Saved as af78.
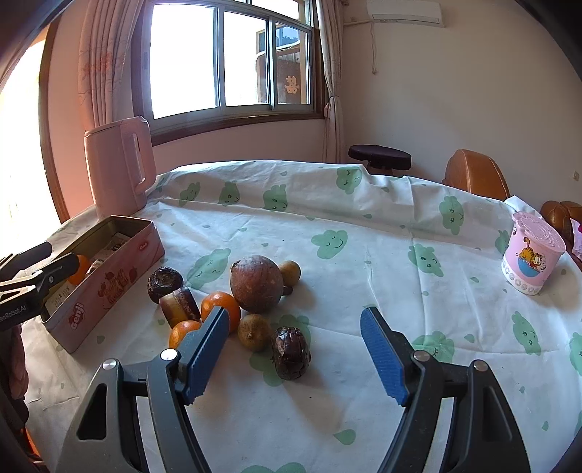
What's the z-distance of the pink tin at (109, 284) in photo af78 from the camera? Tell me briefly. Its depth is about 7.3 inches.
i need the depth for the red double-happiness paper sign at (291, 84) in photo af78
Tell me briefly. I'd say 66.0 inches.
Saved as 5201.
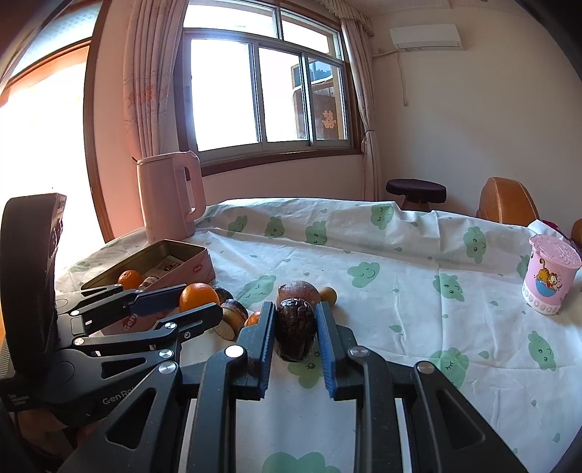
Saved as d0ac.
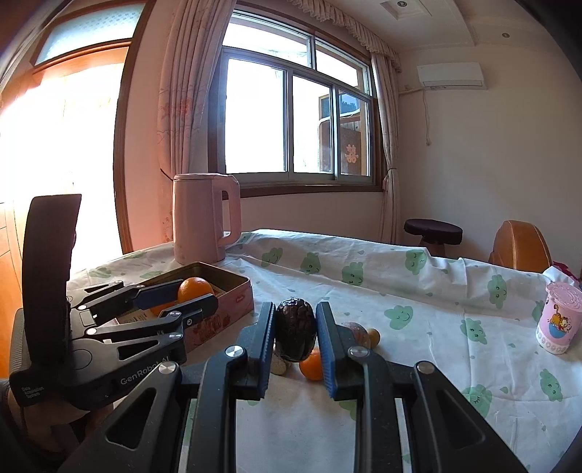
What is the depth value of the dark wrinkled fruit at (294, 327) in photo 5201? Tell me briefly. It's about 4.4 inches away.
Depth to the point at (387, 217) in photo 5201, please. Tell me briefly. Depth: 14.4 inches.
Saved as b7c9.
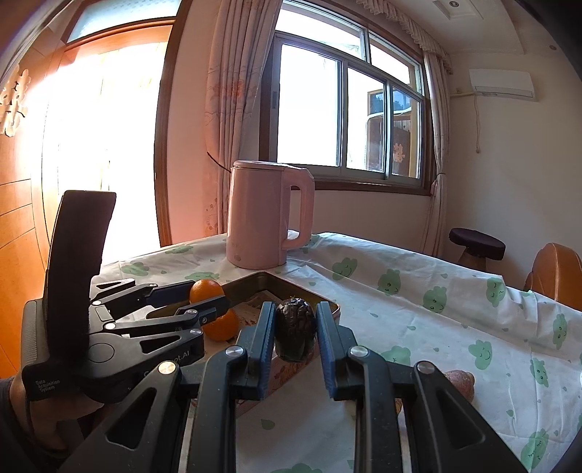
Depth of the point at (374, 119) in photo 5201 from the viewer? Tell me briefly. I'd estimate 79.9 inches.
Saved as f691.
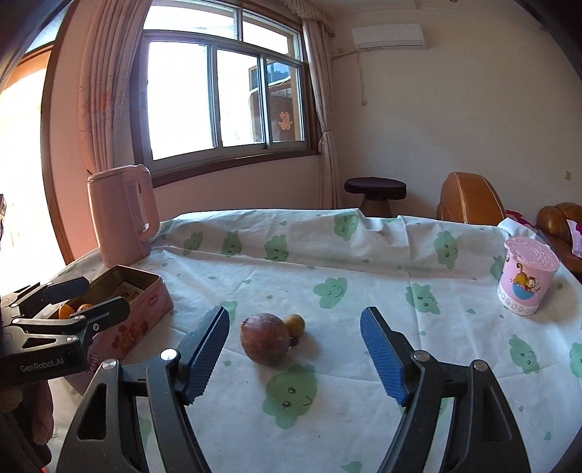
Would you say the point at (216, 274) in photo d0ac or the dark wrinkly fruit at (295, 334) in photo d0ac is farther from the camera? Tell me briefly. Farther: the point at (216, 274) in photo d0ac
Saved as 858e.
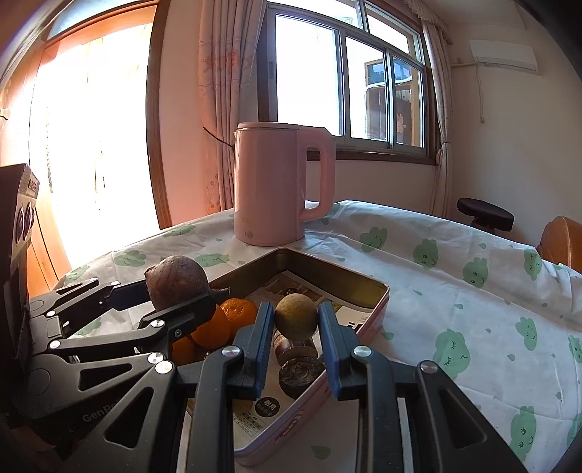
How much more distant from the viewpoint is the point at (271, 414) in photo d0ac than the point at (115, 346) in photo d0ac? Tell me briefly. My estimate is 3.0 inches.
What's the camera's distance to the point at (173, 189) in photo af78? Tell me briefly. Estimated at 16.6 inches.
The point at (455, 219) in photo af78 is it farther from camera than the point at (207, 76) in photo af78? No.
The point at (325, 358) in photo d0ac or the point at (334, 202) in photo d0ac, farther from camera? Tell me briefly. That's the point at (334, 202) in photo d0ac.
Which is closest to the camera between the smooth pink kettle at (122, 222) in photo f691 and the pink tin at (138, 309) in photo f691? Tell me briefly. The pink tin is closer to the camera.
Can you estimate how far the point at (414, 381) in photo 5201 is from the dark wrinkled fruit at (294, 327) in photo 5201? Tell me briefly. Around 2.6 inches.
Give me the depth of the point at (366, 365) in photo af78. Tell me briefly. About 5.7 inches.
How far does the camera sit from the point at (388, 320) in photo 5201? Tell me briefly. Somewhere near 8.5 inches.
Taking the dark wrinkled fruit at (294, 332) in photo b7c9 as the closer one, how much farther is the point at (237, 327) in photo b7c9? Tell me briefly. 6.0 inches behind.
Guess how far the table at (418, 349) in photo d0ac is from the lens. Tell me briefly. I'd say 8.9 inches.
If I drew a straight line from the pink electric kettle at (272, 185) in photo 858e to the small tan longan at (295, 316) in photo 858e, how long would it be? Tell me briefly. approx 11.3 inches
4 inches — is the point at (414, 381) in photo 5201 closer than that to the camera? Yes.
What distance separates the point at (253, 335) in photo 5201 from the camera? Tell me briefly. About 3.6 inches from the camera.
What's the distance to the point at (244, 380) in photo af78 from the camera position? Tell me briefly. Looks like 5.5 inches.
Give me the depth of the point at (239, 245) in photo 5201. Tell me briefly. It's about 16.8 inches away.
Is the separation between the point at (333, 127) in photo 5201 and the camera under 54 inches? No.
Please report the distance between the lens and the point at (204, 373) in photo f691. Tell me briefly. Roughly 3.0 inches from the viewpoint.
